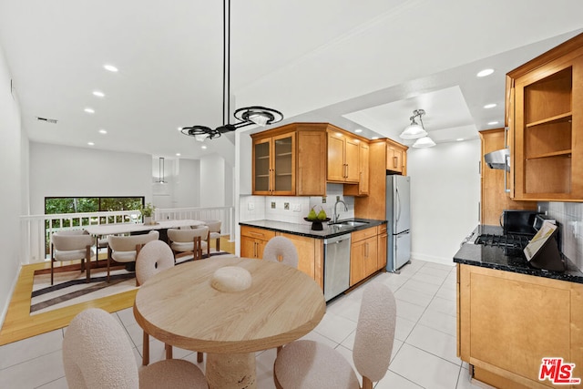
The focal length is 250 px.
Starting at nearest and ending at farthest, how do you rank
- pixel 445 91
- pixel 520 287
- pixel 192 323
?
pixel 192 323 < pixel 520 287 < pixel 445 91

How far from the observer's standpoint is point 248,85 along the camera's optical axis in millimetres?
2949

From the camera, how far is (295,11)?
70.0 inches

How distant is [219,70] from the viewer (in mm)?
2639

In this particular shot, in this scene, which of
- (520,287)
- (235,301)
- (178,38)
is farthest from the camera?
(178,38)

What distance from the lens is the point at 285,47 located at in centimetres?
222

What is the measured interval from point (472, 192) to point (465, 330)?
3.15 metres

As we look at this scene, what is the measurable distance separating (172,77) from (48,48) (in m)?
1.02

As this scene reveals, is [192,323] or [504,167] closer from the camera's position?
[192,323]

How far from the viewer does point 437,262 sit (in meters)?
4.48

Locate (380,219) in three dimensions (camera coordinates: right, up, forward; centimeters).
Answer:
(147, -41, 405)

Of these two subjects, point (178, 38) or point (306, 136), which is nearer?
point (178, 38)

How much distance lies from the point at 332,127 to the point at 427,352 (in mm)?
2588

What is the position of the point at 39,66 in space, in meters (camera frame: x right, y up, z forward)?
(-2.60, 1.32, 2.53)

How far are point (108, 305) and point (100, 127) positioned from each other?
367 centimetres

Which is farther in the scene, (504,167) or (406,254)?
(406,254)

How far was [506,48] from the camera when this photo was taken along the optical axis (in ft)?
4.86

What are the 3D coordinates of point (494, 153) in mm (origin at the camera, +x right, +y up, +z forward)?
(1790, 362, 2164)

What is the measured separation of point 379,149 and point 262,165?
1.94 m

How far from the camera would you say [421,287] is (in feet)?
11.2

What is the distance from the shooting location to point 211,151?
24.6 ft

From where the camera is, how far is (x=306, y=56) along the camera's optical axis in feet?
7.69

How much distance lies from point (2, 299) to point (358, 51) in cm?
415
